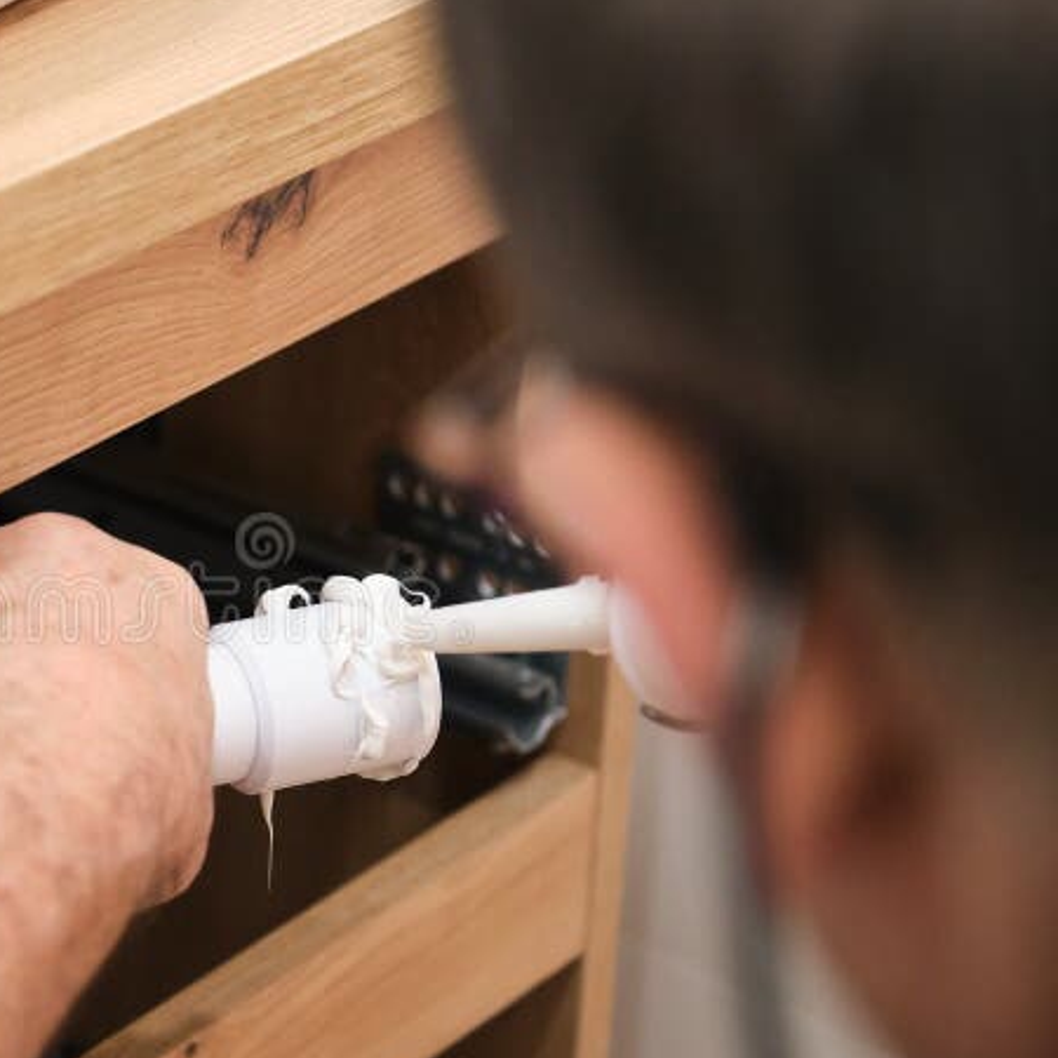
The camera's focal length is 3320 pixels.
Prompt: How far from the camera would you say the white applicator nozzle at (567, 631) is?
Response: 0.754 meters.

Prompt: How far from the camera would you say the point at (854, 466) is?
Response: 0.485 meters.

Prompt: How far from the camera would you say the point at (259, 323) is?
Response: 0.757 meters.

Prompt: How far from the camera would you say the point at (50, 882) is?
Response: 0.693 meters.

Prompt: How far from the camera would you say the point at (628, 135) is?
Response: 0.489 meters.

